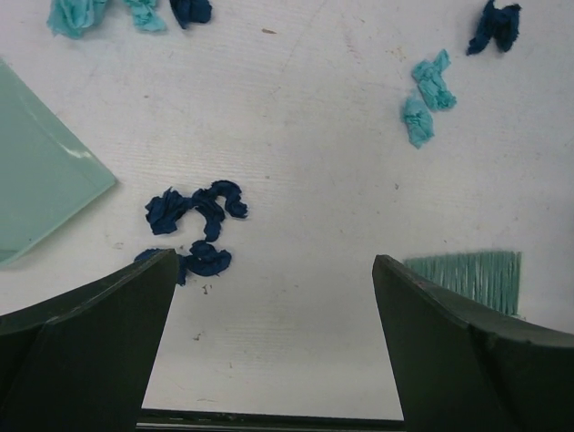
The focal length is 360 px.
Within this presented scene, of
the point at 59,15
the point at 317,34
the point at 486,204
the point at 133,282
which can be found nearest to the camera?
the point at 133,282

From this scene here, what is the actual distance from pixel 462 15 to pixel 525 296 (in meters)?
0.287

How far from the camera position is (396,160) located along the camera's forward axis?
1.114 feet

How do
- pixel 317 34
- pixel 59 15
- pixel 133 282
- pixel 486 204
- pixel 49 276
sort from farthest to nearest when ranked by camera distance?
1. pixel 486 204
2. pixel 317 34
3. pixel 49 276
4. pixel 59 15
5. pixel 133 282

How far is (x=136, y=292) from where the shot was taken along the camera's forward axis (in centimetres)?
10.9

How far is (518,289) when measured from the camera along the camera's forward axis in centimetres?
35.4

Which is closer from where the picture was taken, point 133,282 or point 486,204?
point 133,282

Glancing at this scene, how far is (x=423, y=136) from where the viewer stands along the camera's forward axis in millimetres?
337

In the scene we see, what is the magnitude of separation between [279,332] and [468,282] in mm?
190

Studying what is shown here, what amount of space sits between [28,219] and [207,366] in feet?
0.644

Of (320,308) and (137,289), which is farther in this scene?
(320,308)

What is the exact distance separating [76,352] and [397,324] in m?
0.089

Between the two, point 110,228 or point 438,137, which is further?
point 438,137

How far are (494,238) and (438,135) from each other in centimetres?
11.7

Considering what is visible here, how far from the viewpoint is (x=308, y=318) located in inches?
12.86

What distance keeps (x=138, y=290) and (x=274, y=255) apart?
216 mm

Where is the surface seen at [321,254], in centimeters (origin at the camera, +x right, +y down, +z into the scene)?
(3.2, 3.5, 32.9)

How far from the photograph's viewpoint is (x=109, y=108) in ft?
0.997

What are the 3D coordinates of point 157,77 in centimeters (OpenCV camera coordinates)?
(-11.2, -12.1, 31.0)

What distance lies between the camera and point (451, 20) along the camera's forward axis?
349 millimetres

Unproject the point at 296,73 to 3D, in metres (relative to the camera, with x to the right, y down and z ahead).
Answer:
(0.008, -0.130, 0.327)

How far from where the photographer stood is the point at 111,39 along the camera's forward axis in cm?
30.4

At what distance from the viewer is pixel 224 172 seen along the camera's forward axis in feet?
1.041
